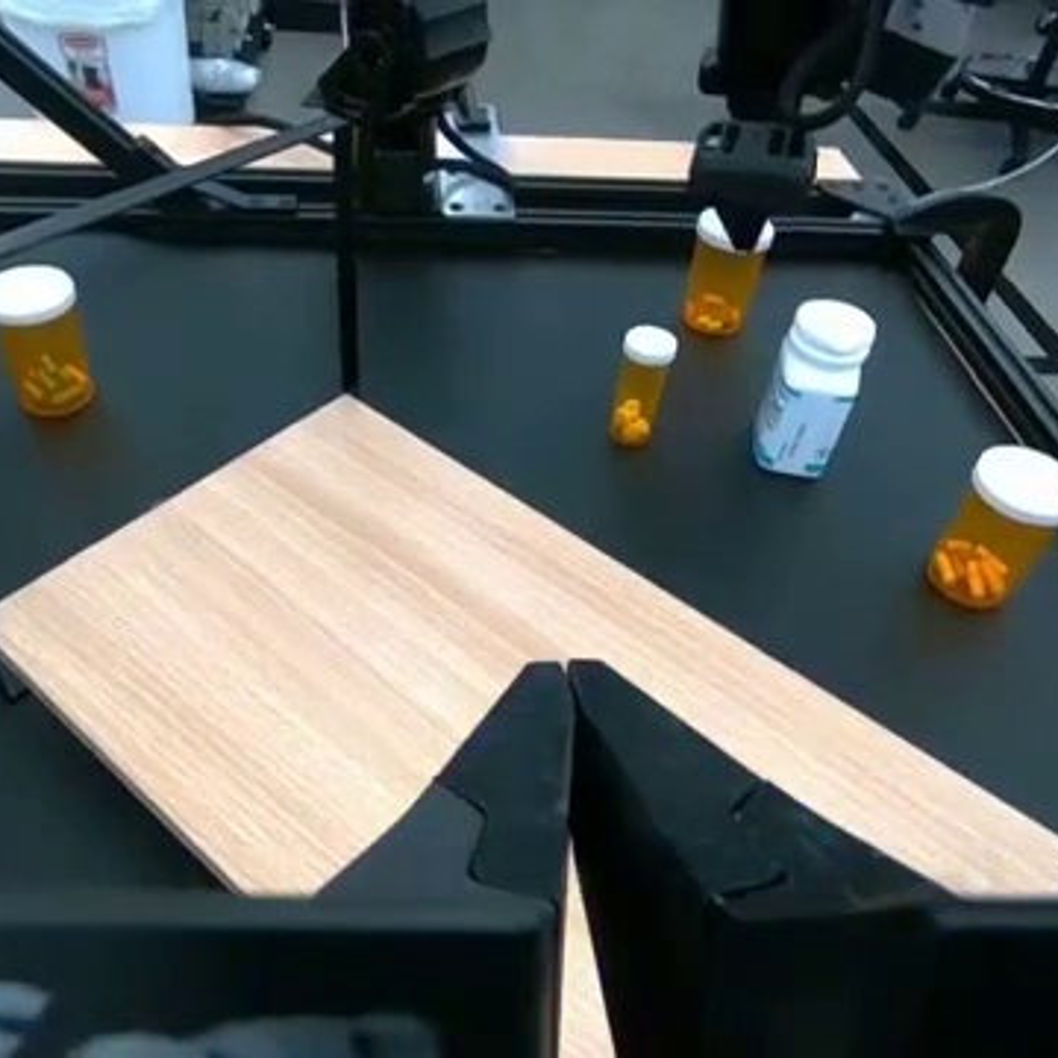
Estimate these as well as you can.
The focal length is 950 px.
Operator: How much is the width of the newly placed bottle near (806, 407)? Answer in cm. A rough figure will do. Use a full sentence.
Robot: Side to side, the width of the newly placed bottle near (806, 407) is about 4 cm.
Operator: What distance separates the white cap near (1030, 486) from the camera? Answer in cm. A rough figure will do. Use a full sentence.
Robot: The camera is separated from the white cap near (1030, 486) by 42 cm.
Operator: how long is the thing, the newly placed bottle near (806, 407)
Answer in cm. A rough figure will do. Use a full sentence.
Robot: From one end to the other, the newly placed bottle near (806, 407) is roughly 9 cm.
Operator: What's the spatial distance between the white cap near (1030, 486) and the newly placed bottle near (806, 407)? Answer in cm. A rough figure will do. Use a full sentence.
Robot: In the real scene, the white cap near (1030, 486) and the newly placed bottle near (806, 407) are separated by 11 cm, point to point.
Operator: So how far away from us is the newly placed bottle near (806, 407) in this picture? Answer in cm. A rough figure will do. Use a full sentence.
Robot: The distance between the lens and the newly placed bottle near (806, 407) is 48 cm.
